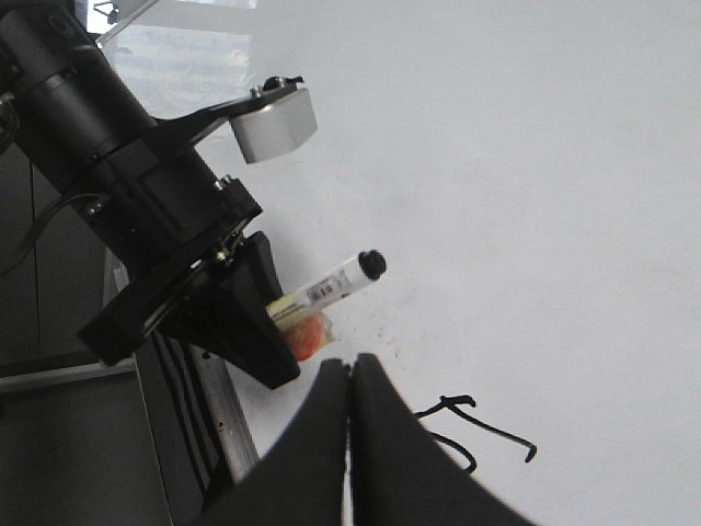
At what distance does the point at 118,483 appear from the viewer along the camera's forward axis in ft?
3.633

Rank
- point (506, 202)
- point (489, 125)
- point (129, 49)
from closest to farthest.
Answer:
1. point (506, 202)
2. point (489, 125)
3. point (129, 49)

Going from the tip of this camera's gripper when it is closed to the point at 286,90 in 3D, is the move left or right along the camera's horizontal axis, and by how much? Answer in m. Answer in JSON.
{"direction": "left", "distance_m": 0.030}

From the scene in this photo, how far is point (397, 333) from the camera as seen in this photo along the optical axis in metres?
0.342

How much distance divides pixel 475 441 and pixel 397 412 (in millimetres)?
225

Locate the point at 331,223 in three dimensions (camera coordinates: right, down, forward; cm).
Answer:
(-1.8, -2.2, 40.9)

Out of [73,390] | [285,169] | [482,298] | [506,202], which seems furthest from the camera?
[73,390]

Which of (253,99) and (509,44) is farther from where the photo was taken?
(509,44)

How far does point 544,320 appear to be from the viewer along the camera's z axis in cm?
30.5

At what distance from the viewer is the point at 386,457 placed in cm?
7.5

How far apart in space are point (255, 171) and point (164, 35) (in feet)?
1.005

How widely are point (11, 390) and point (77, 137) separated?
1.167m

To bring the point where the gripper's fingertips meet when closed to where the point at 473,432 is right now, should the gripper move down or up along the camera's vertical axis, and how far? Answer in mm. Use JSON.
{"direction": "down", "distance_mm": 67}

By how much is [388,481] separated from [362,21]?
0.503 metres

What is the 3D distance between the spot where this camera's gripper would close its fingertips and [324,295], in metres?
0.149

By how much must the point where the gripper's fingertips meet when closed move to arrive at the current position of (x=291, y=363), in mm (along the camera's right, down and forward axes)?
(-34, 27, 164)

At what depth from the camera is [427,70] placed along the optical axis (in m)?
0.440

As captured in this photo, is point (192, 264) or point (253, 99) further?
point (192, 264)

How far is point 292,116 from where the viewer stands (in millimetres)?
230

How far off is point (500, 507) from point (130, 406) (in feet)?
4.331

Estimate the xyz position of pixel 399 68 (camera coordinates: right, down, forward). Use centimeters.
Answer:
(3.8, -15.5, 45.5)

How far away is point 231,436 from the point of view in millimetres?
352

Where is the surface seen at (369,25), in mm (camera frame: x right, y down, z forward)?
(14, -209, 500)

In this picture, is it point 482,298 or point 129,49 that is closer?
point 482,298

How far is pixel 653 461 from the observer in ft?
0.831

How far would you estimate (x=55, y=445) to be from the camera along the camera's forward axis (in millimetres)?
1163

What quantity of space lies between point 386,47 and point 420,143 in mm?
120
